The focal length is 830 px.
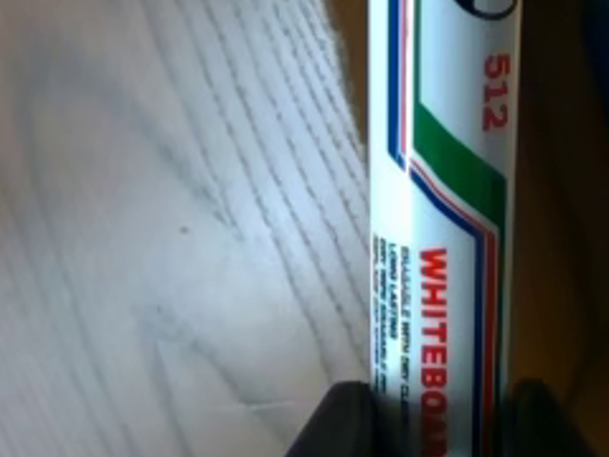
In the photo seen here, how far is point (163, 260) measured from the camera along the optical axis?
10.88 inches

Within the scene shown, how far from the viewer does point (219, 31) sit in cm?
24.5

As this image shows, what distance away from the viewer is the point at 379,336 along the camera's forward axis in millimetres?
87

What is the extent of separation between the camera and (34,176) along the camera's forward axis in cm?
29.6

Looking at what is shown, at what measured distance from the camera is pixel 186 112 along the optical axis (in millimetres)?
258

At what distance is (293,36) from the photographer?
233 mm

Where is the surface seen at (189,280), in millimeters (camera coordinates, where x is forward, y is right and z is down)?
(273, -35, 16)

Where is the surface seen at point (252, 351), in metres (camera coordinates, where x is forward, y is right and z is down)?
(0.267, -0.015, 0.038)

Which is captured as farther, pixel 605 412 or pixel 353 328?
pixel 353 328

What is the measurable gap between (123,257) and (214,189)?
4.6 cm

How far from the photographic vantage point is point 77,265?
0.30 m

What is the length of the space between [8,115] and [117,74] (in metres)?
0.05

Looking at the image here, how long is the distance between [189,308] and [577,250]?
129mm

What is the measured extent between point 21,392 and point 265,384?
10.7 cm

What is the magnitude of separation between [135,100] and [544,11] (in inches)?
5.28

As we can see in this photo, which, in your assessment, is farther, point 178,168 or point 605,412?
point 178,168

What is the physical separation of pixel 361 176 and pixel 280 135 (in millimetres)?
28

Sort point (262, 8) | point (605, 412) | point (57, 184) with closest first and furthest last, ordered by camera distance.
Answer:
point (605, 412)
point (262, 8)
point (57, 184)

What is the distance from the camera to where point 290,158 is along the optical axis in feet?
0.80

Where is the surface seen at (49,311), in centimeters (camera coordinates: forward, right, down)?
(30.8, -8.7, 2.8)

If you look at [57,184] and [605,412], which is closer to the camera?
[605,412]

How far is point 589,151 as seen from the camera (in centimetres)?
19.5

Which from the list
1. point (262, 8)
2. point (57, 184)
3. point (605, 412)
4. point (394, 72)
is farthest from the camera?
point (57, 184)
